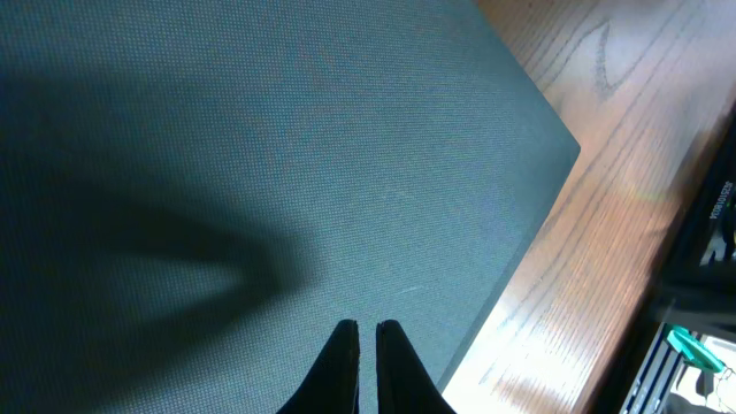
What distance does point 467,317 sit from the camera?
156 mm

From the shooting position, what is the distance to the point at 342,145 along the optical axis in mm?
125

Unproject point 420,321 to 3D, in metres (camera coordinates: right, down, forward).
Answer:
(0.019, 0.044, 0.144)

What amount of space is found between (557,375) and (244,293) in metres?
0.291

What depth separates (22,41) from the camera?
0.084 meters

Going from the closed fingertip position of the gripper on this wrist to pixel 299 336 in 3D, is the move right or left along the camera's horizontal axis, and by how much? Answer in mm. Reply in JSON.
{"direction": "left", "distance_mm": 22}

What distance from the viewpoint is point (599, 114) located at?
30.4 centimetres

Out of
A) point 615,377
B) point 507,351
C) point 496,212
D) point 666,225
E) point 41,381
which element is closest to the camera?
point 41,381

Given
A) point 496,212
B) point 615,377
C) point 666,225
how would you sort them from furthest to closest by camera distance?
point 666,225, point 615,377, point 496,212

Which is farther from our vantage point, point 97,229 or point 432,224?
point 432,224

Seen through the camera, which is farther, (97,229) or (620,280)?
(620,280)

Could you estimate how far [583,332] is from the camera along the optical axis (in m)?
0.313

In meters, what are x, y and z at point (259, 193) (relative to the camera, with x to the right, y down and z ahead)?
(-0.033, -0.004, 0.111)

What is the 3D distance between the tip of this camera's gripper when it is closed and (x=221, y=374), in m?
0.047

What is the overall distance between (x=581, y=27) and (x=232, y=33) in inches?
11.35

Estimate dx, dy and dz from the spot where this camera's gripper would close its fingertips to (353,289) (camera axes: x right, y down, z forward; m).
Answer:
(-0.005, -0.006, 0.034)

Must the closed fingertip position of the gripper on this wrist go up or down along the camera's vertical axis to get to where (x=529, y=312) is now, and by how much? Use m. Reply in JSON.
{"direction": "down", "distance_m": 0.045}

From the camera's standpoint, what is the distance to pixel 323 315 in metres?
0.124

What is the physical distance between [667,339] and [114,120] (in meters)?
0.425

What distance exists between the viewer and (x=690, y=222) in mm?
363

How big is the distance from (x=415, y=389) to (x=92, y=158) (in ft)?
0.300

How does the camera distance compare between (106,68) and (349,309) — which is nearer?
(106,68)

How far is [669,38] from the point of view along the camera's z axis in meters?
0.340

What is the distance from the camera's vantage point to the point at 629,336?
0.339 metres

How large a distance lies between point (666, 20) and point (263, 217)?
1.359 feet

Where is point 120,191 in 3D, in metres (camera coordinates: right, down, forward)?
(-0.063, -0.004, 0.093)

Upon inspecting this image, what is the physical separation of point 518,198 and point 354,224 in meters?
0.080
